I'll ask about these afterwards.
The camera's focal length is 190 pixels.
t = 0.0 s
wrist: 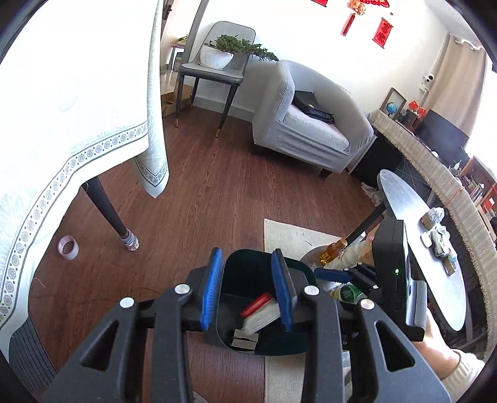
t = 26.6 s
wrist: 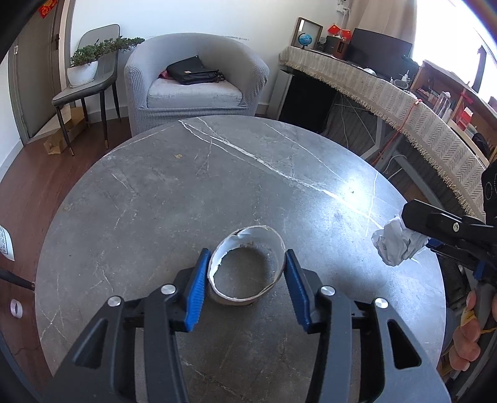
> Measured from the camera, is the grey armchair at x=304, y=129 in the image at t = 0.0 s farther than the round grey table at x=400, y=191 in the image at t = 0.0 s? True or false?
true
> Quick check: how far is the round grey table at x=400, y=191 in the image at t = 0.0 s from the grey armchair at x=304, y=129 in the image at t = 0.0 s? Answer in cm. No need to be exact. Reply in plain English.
Approximately 75cm.
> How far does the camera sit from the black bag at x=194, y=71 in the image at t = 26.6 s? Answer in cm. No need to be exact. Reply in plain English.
Depth: 85cm.
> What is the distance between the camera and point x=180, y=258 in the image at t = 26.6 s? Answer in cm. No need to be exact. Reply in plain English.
Maybe 13cm.
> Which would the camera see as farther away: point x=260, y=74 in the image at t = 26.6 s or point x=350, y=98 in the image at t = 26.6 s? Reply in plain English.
Point x=350, y=98 in the image at t = 26.6 s, I'd say.
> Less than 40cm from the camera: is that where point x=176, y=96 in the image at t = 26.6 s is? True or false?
false
